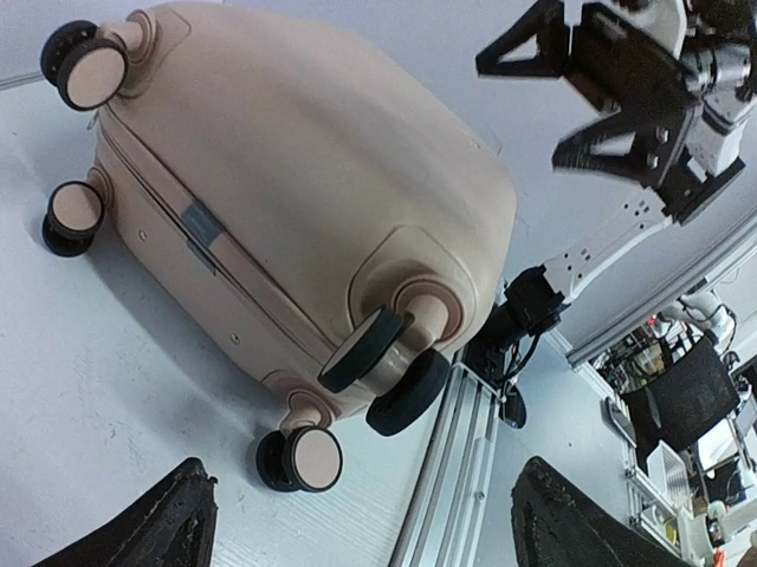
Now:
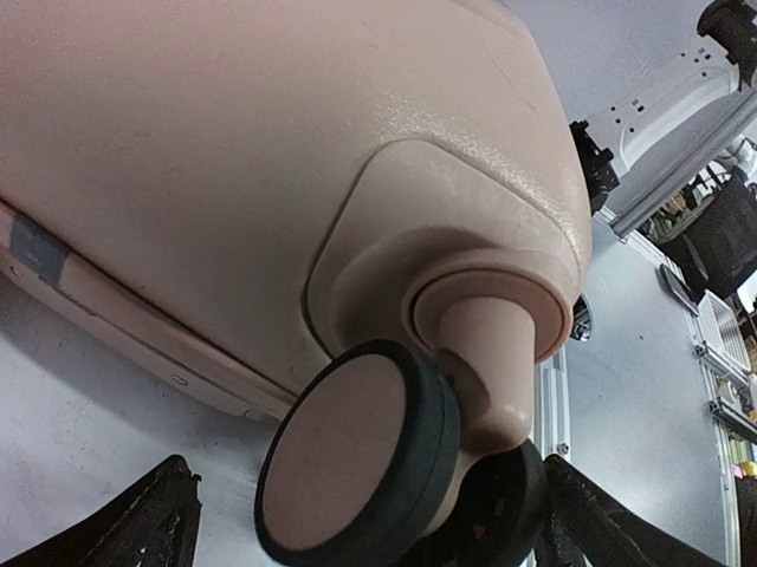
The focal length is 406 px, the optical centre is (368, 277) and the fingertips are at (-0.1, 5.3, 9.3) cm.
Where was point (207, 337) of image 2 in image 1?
[287, 295]
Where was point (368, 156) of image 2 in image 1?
[395, 227]
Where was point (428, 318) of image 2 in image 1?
[401, 299]
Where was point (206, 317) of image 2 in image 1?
[294, 282]
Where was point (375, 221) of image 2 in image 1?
[392, 252]
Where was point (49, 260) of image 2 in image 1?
[208, 231]
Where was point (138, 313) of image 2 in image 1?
[257, 276]
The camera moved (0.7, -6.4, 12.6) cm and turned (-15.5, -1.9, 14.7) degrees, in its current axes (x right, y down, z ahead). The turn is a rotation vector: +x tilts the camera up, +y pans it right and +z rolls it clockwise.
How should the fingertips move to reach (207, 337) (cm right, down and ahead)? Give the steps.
Same point in image 1: (287, 295)
Lens distortion: small
With the camera's turn undone = (287, 295) rotated by (15.5, 1.9, -14.7) degrees = (293, 204)
Disparity in y = 204 - 337 = -133 px
Pixels from centre = 204 - 277 = -73 px
Depth = (focal length * move down - pixels from centre * move ahead) / disparity = (406 * (-6.4) - (-73) * 12.6) / (-133) = (-2598.4 - (-919.8)) / (-133) = -1678.6 / (-133) = 12.6 cm
Right of the camera ~ -5.3 cm
Down from the camera ~ 2.0 cm
Offset = (right, down, depth) - fingertips = (-5.3, 2.0, 12.6) - (-0.1, 5.3, 9.3) = (-5.2, -3.3, 3.3) cm
Would closing now pinch that exact spot? no
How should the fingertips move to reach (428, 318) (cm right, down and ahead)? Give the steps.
Same point in image 1: (401, 299)
Lens distortion: small
With the camera's turn undone = (401, 299) rotated by (15.5, 1.9, -14.7) degrees = (406, 178)
Disparity in y = 178 - 318 = -140 px
Pixels from centre = 178 - 277 = -99 px
Depth = (focal length * move down - pixels from centre * move ahead) / disparity = (406 * (-6.4) - (-99) * 12.6) / (-140) = (-2598.4 - (-1247.4)) / (-140) = -1351 / (-140) = 9.7 cm
Right of the camera = (x - centre x) * depth / focal length = (428 - 368) * 9.7 / 406 = 1.4 cm
Down from the camera = (y - centre y) * depth / focal length = (318 - 277) * 9.7 / 406 = 1.0 cm
Offset = (right, down, depth) - fingertips = (1.4, 1.0, 9.7) - (-0.1, 5.3, 9.3) = (1.5, -4.3, 0.4) cm
Would closing now pinch that exact spot? no
